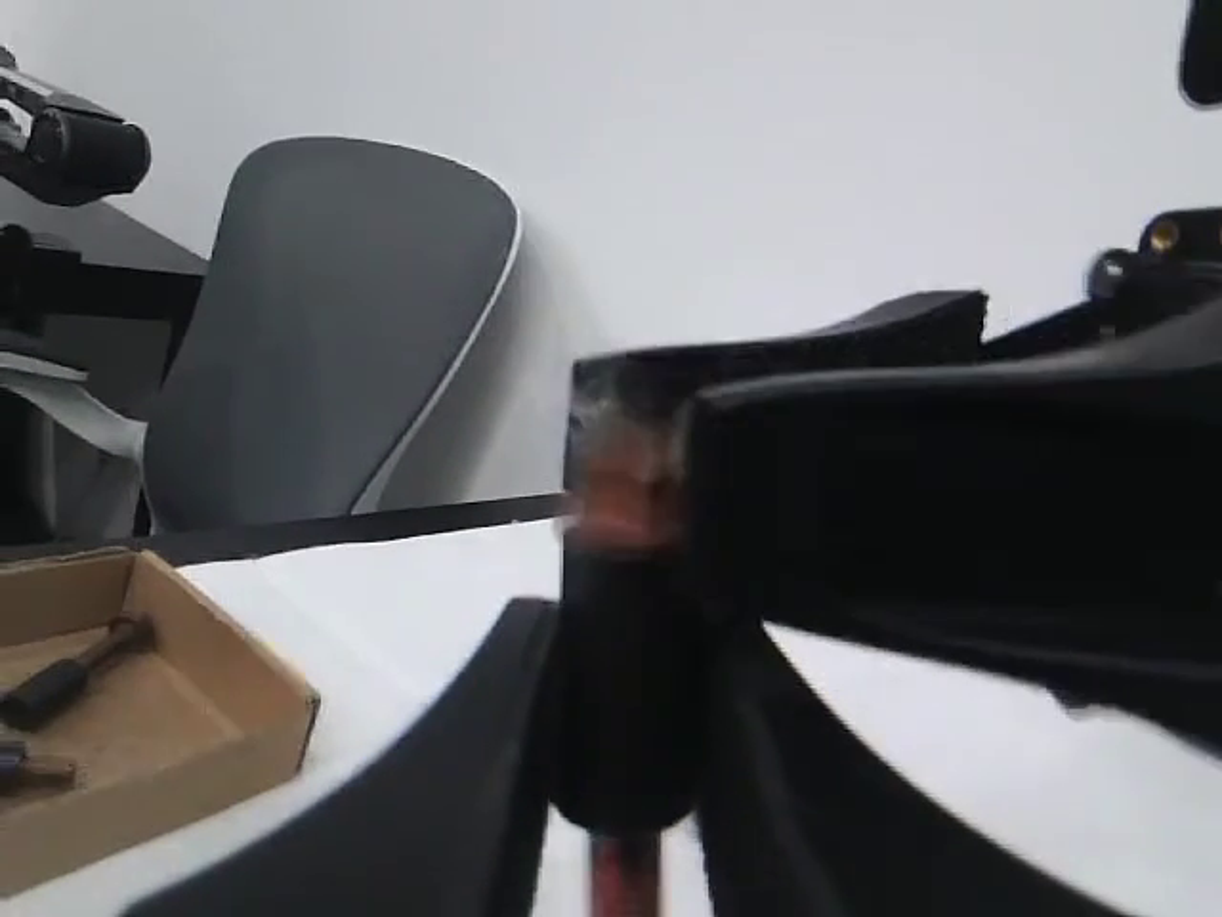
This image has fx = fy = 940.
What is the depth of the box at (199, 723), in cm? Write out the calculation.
Actual size ≈ 11.2 cm
Opposite edges: (52, 723), (312, 723)
Apparent size = 312 − 52 = 260 px
Distance from the camera = focal length × actual size / apparent size = 940 × 11.2 / 260 = 40.5 cm
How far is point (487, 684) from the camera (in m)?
0.092
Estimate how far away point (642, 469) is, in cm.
10.6
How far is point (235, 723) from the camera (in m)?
0.431
